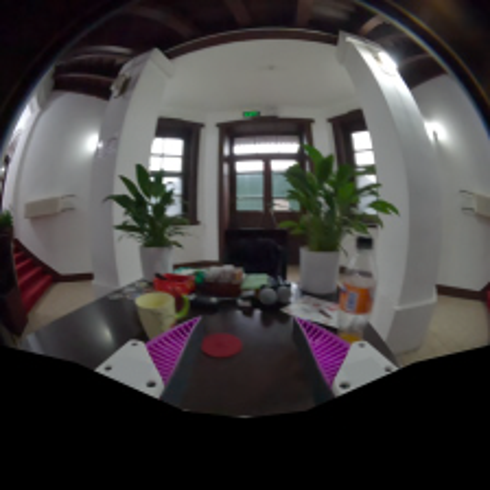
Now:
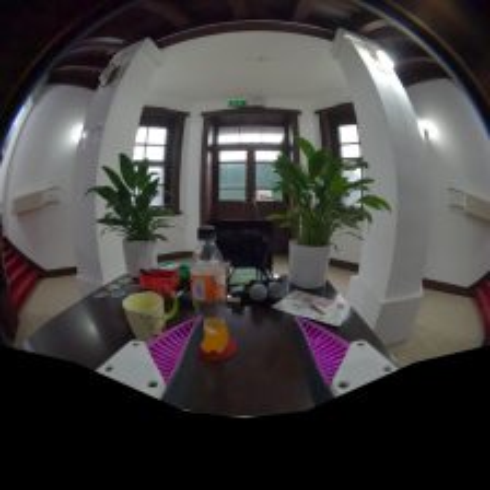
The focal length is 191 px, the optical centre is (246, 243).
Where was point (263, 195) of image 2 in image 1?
[281, 205]
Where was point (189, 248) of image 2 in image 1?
[207, 257]
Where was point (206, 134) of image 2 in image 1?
[222, 145]
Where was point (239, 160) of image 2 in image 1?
[256, 171]
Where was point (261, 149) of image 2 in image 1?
[277, 159]
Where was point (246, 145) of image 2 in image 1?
[262, 155]
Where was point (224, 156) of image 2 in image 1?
[240, 166]
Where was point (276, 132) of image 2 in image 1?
[291, 141]
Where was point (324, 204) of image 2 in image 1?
[333, 210]
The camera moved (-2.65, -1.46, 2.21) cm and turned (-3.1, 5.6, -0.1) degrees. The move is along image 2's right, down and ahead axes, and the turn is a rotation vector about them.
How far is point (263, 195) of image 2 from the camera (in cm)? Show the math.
Same point in image 1: (281, 205)
Lens distortion: small
Corrected for the turn = (281, 205) rotated by (3.1, -5.6, 0.1) degrees = (262, 195)
Disparity in x = 262 − 263 = -1 px, too small to triangulate
Depth by eye ≈ 373.5 cm
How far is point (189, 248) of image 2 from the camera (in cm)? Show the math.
Same point in image 1: (207, 257)
Lens distortion: small
Corrected for the turn = (207, 257) rotated by (3.1, -5.6, 0.1) degrees = (187, 247)
Disparity in x = 187 − 189 = -2 px, too small to triangulate
Depth by eye ≈ 364.0 cm
